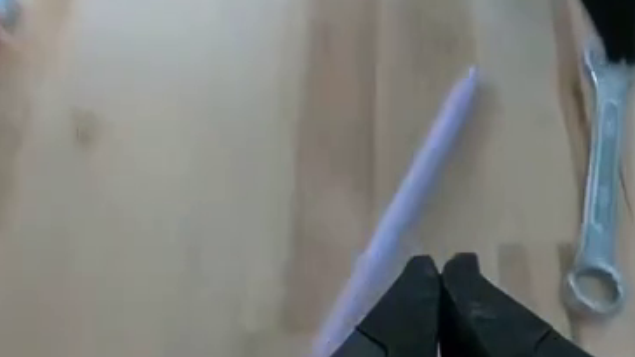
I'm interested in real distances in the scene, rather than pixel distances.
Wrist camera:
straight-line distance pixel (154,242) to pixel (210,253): 2 cm
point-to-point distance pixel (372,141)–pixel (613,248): 10 cm
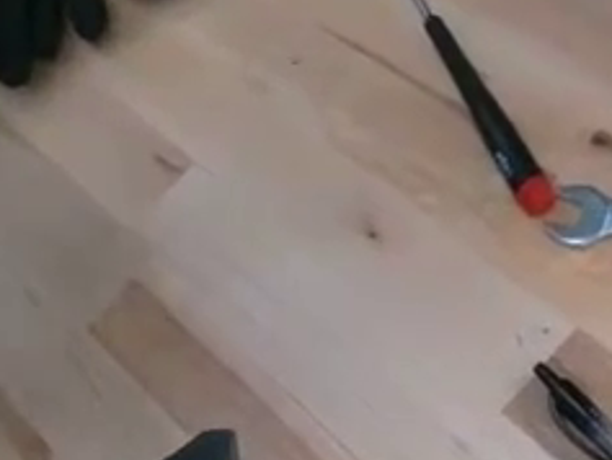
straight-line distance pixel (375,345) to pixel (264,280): 6 cm
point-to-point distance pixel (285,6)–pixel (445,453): 23 cm
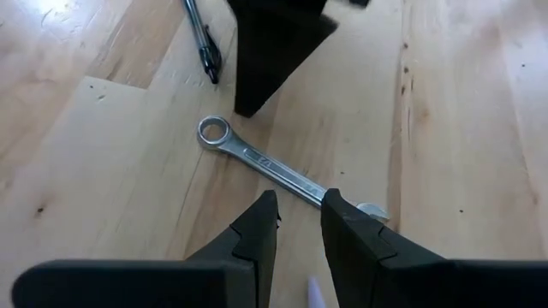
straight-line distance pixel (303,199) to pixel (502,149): 15 cm
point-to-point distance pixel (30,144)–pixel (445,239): 25 cm
